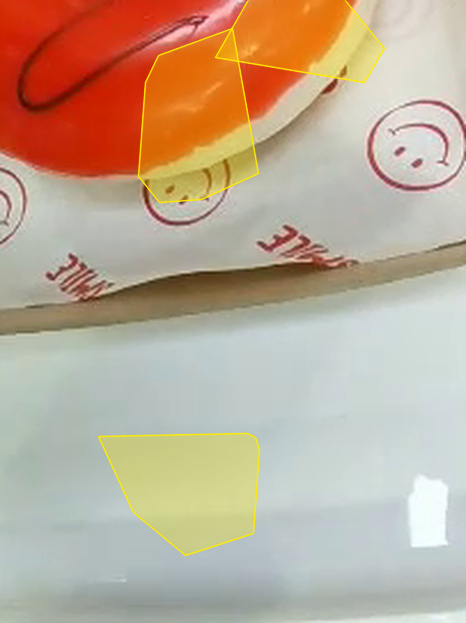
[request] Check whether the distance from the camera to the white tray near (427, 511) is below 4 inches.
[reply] nope
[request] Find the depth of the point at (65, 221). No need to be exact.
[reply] The depth at the point at (65, 221) is 6 inches.
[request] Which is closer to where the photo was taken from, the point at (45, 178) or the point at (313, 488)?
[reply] Measured from the camera, the closer of the point at (45, 178) and the point at (313, 488) is the point at (313, 488).
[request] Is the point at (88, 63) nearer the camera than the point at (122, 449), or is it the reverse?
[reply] Of the point at (122, 449) and the point at (88, 63), the one nearer the lens is the point at (88, 63).
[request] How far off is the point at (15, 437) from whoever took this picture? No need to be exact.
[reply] The camera is separated from the point at (15, 437) by 6 inches.
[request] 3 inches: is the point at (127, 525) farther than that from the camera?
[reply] yep
